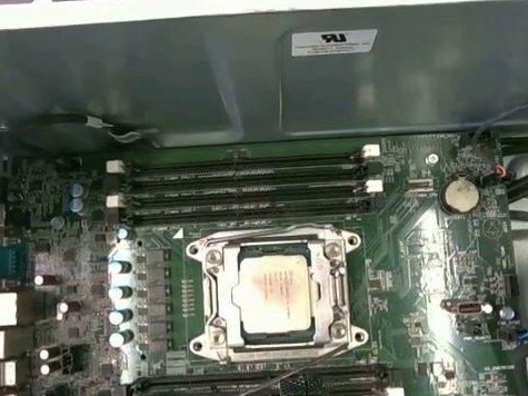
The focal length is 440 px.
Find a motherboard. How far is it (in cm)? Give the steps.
Pixel: (189, 275)
Endpoints: (35, 319), (516, 297)
Size in pixels = √((516 - 35)² + (319 - 297)²) = 482 px
Physical size ≈ 28.1 cm
Depth = focal length · physical size / size in pixels = 440 · 28.1 / 482 = 25.7 cm
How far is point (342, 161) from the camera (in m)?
0.264
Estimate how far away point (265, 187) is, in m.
0.264
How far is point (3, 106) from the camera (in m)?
0.194
